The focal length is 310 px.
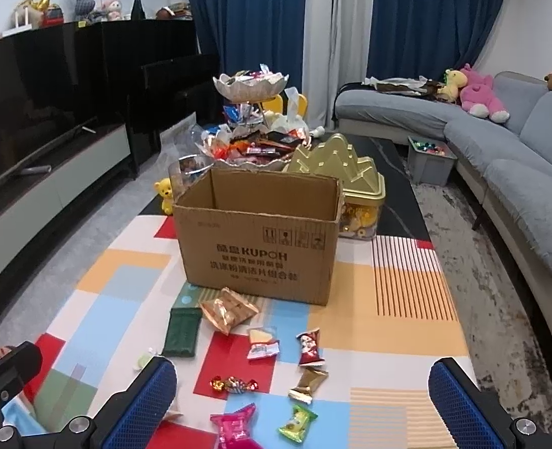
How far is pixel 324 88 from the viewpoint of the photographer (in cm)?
250.8

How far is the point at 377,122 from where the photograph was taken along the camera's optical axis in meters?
1.909

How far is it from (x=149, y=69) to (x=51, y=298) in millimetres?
1380

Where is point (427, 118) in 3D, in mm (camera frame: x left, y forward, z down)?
(-966, 1782, -730)

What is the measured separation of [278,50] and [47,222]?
85.74 inches

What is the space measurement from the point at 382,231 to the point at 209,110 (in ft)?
7.564

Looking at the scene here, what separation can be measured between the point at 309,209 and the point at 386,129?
165.2 cm

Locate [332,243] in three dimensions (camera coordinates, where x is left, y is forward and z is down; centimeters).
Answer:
(-7.3, 39.5, 2.4)

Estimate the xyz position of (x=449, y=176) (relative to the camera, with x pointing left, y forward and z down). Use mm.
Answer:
(-1110, 1775, -345)

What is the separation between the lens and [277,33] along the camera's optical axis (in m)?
2.330

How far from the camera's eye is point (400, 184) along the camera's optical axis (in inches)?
32.59

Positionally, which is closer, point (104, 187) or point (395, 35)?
point (104, 187)

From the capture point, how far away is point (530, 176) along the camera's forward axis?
91.9 centimetres

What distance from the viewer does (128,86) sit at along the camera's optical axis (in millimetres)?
1639

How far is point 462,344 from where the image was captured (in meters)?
0.381

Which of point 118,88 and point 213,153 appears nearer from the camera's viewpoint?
point 213,153

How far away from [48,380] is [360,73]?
2881mm

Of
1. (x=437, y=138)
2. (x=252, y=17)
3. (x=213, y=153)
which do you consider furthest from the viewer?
(x=252, y=17)

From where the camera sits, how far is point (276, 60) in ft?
8.004

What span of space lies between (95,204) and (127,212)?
1.044 feet

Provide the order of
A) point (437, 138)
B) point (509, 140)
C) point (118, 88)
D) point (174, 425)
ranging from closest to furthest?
point (174, 425) → point (509, 140) → point (118, 88) → point (437, 138)

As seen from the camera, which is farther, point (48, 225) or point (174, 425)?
point (48, 225)

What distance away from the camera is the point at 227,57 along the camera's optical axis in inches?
98.03
